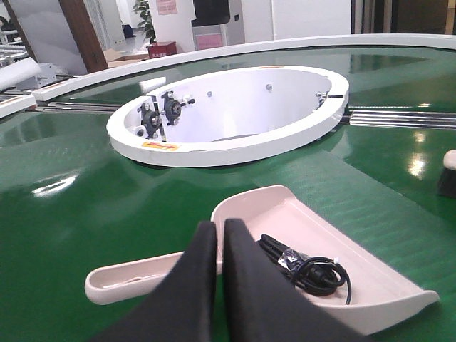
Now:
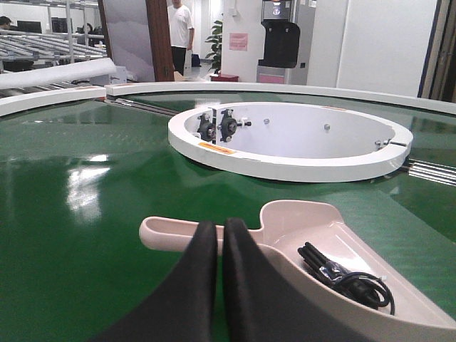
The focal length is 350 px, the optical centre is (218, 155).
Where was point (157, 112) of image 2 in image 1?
[94, 110]
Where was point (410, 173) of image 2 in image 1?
[351, 123]
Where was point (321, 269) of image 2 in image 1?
[280, 261]
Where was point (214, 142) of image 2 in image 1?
[162, 130]
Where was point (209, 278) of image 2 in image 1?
on the gripper
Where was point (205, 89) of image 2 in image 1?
[141, 70]
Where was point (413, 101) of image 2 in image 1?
[346, 39]
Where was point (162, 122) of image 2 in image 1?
[102, 121]
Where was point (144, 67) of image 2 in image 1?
[71, 58]
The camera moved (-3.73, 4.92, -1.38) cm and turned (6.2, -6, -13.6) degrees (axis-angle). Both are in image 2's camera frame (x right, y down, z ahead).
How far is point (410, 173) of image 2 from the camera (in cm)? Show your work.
Match in image 1: (351, 123)
Lens distortion: small
Without the rotation = (351, 123) rotated by (-6.2, 6, 13.6) degrees = (394, 198)
Parallax in y = 198 − 173 = 25 px
Pixels from centre = 198 − 155 = 43 px
Depth = (focal length × move down − pixels from centre × move ahead) / parallax = (350 × 4.92 − 43 × (-1.38)) / 25 = (1722 − (-59.34)) / 25 = 1781.34 / 25 = 71.3 cm
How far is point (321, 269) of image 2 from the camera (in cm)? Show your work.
Match in image 1: (280, 261)
Lens distortion: small
Without the rotation = (280, 261) rotated by (-6.2, 6, 13.6) degrees = (288, 323)
Parallax in y = 323 − 269 = 54 px
Pixels from centre = 323 − 155 = 168 px
Depth = (focal length × move down − pixels from centre × move ahead) / parallax = (350 × 4.92 − 168 × (-1.38)) / 54 = (1722 − (-231.84)) / 54 = 1953.84 / 54 = 36.2 cm
